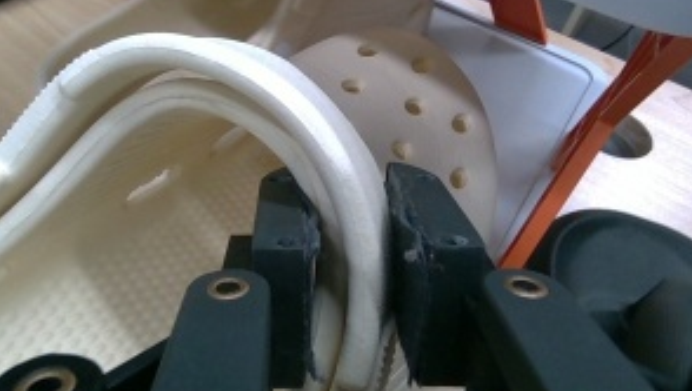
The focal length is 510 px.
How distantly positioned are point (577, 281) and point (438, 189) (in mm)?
153

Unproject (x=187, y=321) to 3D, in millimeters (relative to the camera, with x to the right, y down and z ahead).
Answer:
(-20, 16, 64)

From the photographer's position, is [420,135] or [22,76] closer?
[420,135]

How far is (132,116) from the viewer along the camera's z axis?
0.397 ft

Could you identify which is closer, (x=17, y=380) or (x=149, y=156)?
(x=17, y=380)

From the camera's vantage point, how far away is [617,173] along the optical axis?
310 millimetres

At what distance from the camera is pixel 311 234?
87mm

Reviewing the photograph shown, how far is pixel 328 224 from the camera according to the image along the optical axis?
0.095 metres

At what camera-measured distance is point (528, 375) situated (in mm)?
58

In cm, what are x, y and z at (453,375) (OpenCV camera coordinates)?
(1.6, 2.8, 8.2)

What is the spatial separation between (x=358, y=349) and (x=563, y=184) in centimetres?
14.6

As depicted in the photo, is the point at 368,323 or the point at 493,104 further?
the point at 493,104

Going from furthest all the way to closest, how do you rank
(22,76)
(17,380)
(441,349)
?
(22,76)
(441,349)
(17,380)

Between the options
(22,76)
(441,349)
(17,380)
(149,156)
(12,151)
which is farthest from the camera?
(22,76)

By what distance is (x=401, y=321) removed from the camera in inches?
3.55

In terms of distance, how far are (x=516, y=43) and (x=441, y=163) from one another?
0.766ft

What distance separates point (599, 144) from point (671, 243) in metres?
0.083

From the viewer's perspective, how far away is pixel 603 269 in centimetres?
23.4

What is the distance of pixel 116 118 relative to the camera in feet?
0.402

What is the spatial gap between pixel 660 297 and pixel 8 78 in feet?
1.153

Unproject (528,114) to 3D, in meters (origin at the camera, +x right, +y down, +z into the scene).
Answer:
(0.110, -0.050, 0.319)

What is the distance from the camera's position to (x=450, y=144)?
0.172 metres

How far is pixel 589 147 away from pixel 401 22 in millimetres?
130
